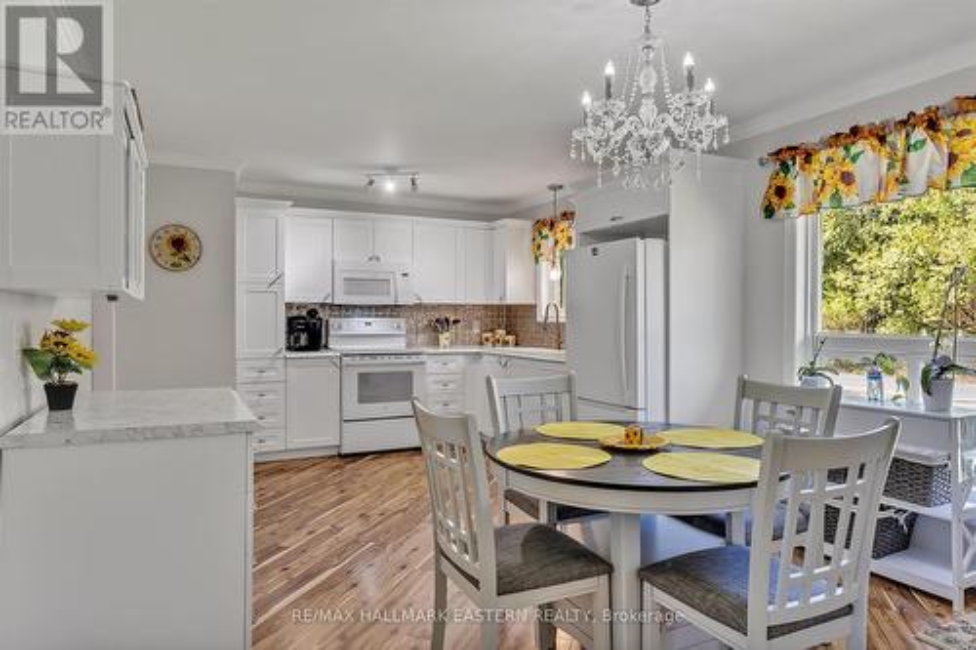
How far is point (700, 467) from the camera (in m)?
1.890
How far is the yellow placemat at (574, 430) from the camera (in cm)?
249.6
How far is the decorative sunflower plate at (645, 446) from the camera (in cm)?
219.3
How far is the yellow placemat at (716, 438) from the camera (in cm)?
231.9
